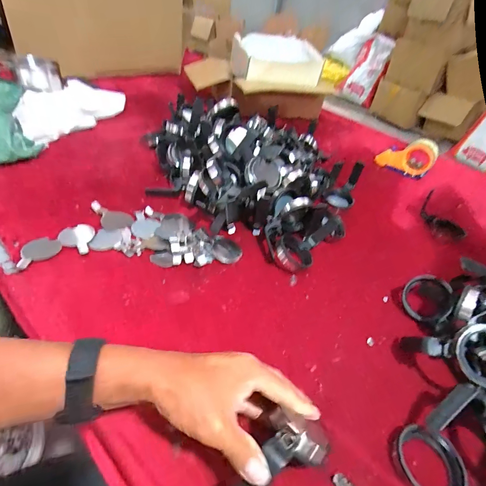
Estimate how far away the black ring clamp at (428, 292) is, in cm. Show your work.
Edge pixels: (400, 300), (455, 300)
Physical size: about 9.1 cm
Size in pixels = 455 - 400 = 55 px
Focal length: about 310 px
Depth = focal length * physical size / size in pixels = 310 * 9.1 / 55 = 51.3 cm
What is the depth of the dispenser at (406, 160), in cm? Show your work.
Edge pixels: (377, 165), (437, 146)
Physical size: about 19.5 cm
Size in pixels = sqrt((437 - 377)^2 + (165 - 146)^2) = 63 px
Depth = focal length * physical size / size in pixels = 310 * 19.5 / 63 = 96.0 cm
